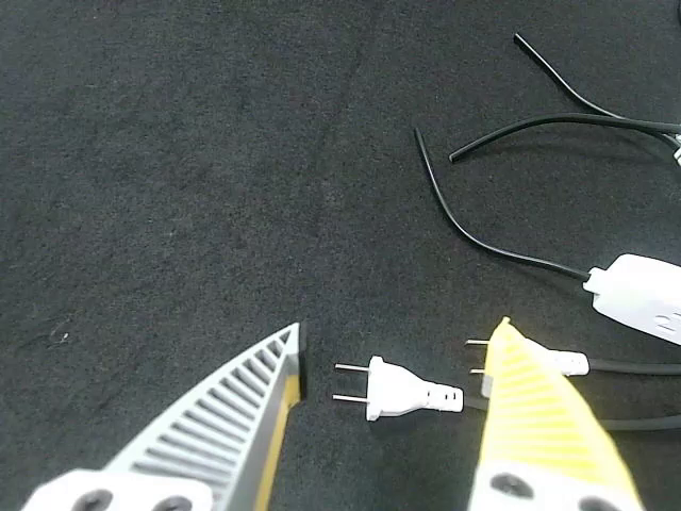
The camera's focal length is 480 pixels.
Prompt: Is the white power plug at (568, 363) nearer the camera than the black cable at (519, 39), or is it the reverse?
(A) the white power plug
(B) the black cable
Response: (A)

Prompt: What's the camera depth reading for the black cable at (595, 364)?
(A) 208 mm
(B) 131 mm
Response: (A)

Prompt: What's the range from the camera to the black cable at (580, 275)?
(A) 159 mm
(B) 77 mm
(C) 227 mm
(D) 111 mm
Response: (C)

